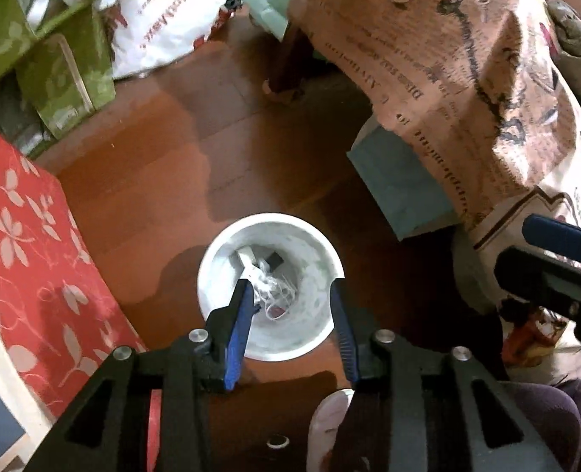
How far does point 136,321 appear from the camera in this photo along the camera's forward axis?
16.49 inches

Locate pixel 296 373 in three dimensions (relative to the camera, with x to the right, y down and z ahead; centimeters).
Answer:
(1.1, 28.1, 47.8)

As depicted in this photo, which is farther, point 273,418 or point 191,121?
point 191,121

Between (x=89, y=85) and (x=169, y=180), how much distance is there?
0.307 m

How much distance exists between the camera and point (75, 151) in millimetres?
422

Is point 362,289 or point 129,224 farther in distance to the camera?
point 362,289

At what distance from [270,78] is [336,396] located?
0.719 metres

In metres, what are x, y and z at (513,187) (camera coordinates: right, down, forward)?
(0.239, -0.047, 0.199)

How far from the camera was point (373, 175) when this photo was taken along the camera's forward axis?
54.8 centimetres

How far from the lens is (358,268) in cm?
54.9

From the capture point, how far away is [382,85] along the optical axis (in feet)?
0.799

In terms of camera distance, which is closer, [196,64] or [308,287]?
[308,287]

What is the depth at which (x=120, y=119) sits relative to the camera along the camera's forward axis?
1.517 feet

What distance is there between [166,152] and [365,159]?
435 millimetres

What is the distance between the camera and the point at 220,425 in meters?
0.422

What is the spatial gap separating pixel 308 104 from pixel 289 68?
133mm

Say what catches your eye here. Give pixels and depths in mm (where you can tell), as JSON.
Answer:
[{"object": "white plastic bag", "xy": [164, 19], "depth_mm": 389}, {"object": "printed tablecloth", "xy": [462, 74], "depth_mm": 167}, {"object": "grey-blue box", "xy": [402, 185], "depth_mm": 493}, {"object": "white round bin", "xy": [271, 216], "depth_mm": 328}, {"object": "red floral box", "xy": [16, 244]}]

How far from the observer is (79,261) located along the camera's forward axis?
339mm
